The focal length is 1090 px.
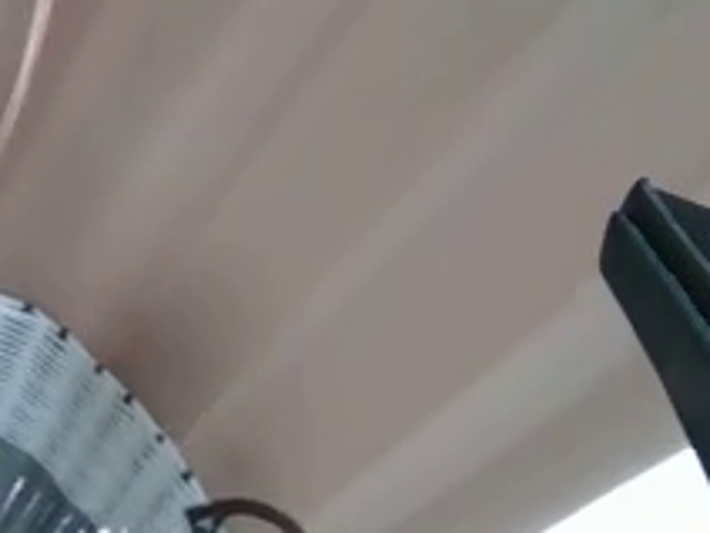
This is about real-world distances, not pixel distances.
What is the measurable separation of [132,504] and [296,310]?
0.219m

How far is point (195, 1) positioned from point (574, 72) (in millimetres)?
252

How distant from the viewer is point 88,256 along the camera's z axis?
33.49 inches

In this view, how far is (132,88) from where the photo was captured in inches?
28.42

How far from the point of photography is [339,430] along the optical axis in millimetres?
1039

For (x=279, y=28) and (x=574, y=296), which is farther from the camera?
(x=574, y=296)

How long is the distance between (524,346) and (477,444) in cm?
13.6

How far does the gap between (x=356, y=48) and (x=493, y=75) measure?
0.310 ft

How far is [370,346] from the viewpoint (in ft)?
3.157

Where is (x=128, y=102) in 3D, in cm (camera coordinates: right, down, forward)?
(-15.4, -11.2, 73.0)

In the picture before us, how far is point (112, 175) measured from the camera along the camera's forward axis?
0.786 m

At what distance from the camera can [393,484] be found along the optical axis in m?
1.099

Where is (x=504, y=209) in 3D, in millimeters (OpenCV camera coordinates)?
(105, -42, 845)

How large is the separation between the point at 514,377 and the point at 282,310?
0.219m

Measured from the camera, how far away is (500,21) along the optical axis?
70.9 cm

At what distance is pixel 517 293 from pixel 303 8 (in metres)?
0.340

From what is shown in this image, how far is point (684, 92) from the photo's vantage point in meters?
0.773

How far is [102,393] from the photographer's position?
0.794 m

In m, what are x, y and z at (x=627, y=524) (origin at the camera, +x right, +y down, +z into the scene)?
(0.251, 0.245, 1.100)
